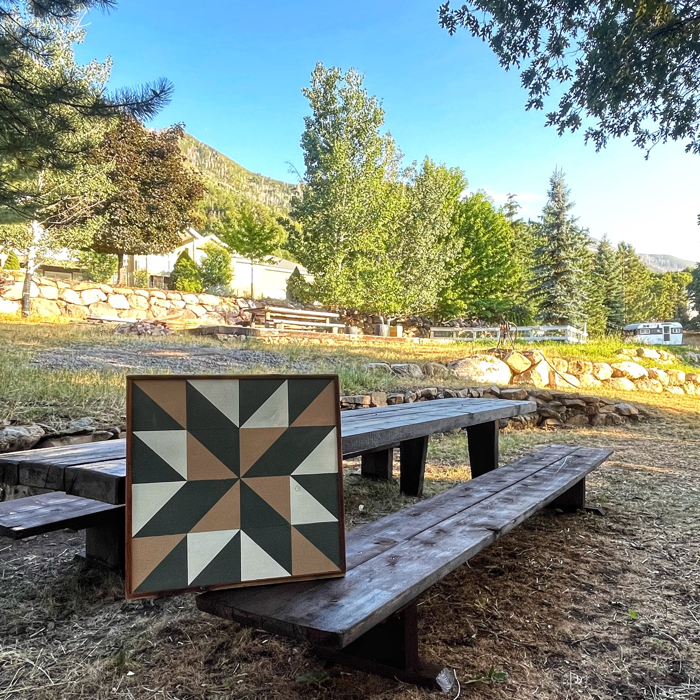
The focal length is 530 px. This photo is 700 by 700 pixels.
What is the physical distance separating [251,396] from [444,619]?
127 cm

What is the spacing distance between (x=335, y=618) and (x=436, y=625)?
1.00 metres

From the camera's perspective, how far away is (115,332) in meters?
10.6

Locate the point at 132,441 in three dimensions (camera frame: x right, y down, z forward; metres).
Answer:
(-0.52, 0.22, 1.29)

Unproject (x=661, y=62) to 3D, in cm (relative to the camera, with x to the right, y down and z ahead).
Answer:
(289, -266, 488)

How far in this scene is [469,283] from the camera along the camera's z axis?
24189mm

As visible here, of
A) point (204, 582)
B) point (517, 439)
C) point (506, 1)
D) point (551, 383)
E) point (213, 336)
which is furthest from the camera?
point (213, 336)

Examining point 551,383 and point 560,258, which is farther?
point 560,258

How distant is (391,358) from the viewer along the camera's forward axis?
9.25m

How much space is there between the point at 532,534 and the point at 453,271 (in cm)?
1899

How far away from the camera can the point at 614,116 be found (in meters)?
5.45

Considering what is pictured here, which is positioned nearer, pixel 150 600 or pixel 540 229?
pixel 150 600

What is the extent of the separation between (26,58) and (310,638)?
5.02 meters

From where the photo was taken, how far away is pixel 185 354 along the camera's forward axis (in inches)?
306

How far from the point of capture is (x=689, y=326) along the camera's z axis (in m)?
44.9

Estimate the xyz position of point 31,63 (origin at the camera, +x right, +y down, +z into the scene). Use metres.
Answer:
(-2.63, -2.37, 4.57)

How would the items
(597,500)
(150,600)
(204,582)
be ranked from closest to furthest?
1. (204,582)
2. (150,600)
3. (597,500)

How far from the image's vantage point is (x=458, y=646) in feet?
5.99

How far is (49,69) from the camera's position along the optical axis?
5757 millimetres

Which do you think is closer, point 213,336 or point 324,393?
point 324,393

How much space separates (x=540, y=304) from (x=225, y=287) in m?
15.4

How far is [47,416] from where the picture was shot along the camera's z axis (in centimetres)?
375

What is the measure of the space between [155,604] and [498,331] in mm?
15663
